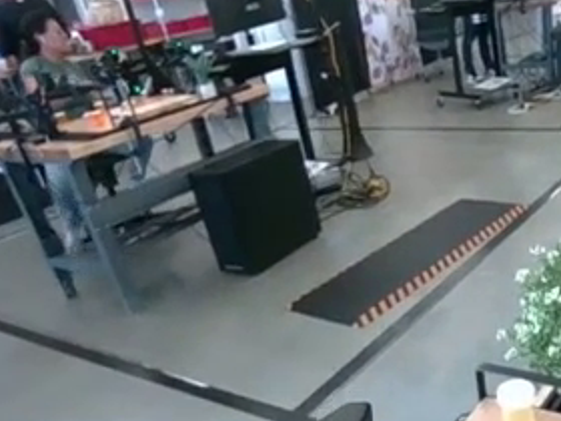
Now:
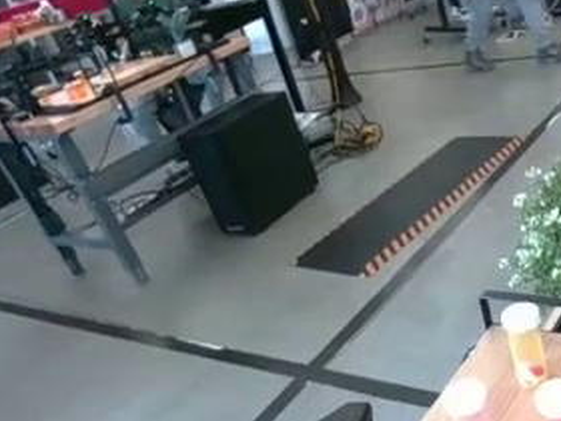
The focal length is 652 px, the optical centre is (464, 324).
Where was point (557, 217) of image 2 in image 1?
[558, 296]
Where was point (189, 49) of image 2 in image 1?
[210, 91]
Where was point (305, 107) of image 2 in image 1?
[316, 156]
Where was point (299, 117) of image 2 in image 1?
[309, 165]
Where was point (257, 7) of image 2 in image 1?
[280, 57]
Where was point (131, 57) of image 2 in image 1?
[152, 92]
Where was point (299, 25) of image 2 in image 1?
[319, 78]
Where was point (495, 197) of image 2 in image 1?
[494, 261]
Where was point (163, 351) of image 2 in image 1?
[147, 383]
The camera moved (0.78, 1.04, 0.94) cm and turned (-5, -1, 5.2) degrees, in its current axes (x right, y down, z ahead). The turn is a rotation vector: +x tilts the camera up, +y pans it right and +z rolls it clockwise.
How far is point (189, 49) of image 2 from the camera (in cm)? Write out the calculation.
Match in image 1: (210, 91)
Lens distortion: small
With the camera's turn undone = (210, 91) rotated by (5, 1, -5.2) degrees = (191, 51)
Disparity in x = 191 − 189 = 2 px, too small to triangulate
Depth by eye ≈ 342.8 cm
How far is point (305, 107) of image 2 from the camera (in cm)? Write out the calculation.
Match in image 1: (316, 156)
Lens distortion: small
With the camera's turn undone = (316, 156) rotated by (5, 1, -5.2) degrees = (307, 109)
Disparity in x = 307 − 305 = 2 px, too small to triangulate
Depth by eye ≈ 463.9 cm
